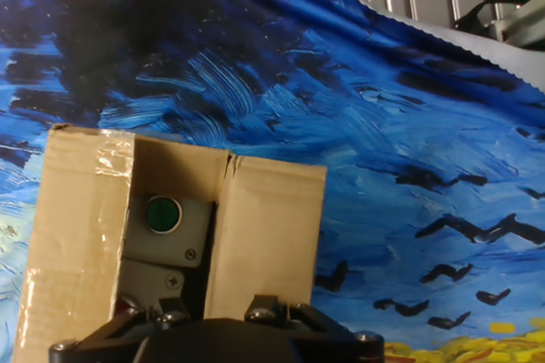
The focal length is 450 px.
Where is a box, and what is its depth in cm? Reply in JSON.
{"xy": [106, 164], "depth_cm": 26.3}
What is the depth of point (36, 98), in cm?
40.9
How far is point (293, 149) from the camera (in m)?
0.413
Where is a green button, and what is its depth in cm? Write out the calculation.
Location: (162, 211)
Opposite edges: (162, 197), (162, 233)
Apparent span = 233 - 197 = 36 px
Actual span ≈ 2.7 cm
Depth = focal length × actual span / apparent span = 450 × 2.7 / 36 = 33.8 cm
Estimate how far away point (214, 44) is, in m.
0.418
